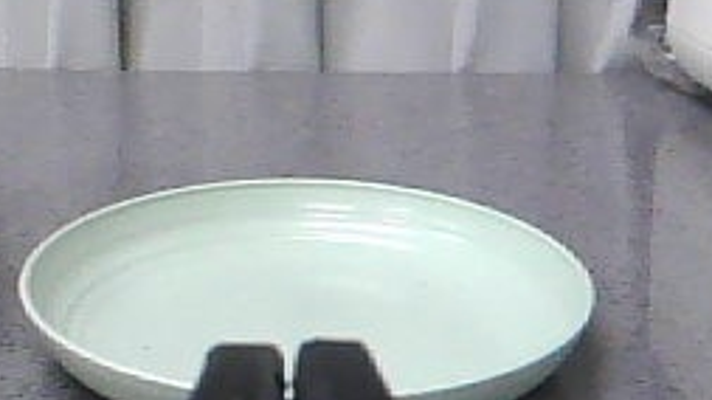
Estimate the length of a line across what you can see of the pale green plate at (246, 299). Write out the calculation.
Physical size ≈ 19.0 cm
Edge pixels: (20, 292), (588, 311)
Size in pixels = √((588 - 20)² + (311 - 292)²) = 568 px
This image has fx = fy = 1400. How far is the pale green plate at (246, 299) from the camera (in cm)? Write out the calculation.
Distance = focal length × physical size / size in pixels = 1400 × 19.0 / 568 = 46.8 cm
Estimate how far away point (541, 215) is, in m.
0.629
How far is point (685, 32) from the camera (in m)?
0.805
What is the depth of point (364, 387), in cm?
10.6
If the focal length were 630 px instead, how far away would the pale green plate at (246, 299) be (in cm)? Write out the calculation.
Distance = focal length × physical size / size in pixels = 630 × 19.0 / 568 = 21.1 cm
